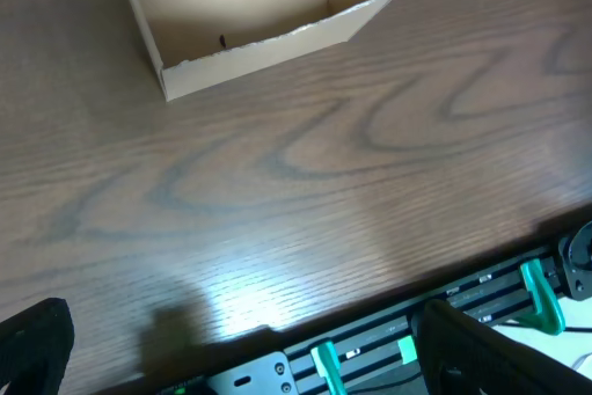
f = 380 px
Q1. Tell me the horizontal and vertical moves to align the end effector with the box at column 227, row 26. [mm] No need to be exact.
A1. 13 mm to the left; 53 mm up

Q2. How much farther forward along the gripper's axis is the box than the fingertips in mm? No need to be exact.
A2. 323 mm

